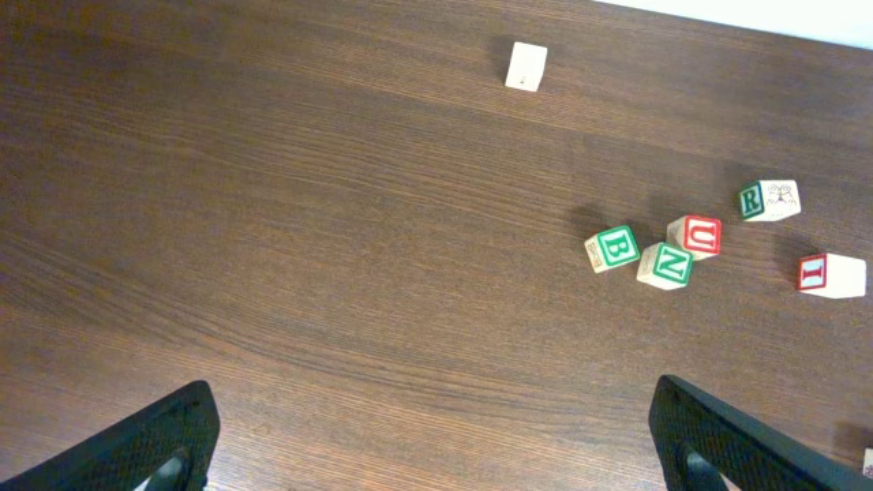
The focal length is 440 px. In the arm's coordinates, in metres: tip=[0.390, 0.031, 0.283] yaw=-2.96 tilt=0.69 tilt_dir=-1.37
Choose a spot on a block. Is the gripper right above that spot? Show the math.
Block: pixel (832, 273)
Spot straight below the gripper: (440, 365)
Offset right in the image ≈ 0.324 m
Offset up in the image ≈ 0.077 m
Image right, in the arm's axes = (cos(yaw), sin(yaw)) = (cos(-2.96), sin(-2.96)) = (-0.984, -0.181)
Image up, in the arm's axes = (-sin(yaw), cos(yaw)) = (0.181, -0.984)
Move = offset right × image right + offset up × image up = 0.324 × (-0.984, -0.181) + 0.077 × (0.181, -0.984) = (-0.305, -0.134) m
New position = tip + move = (0.390, 0.031) + (-0.305, -0.134) = (0.085, -0.103) m
Length of the move = √((-0.305)² + (-0.134)²) = 0.333 m
Lined up (within 0.02 m)? 0.333 ≥ 0.02, so no
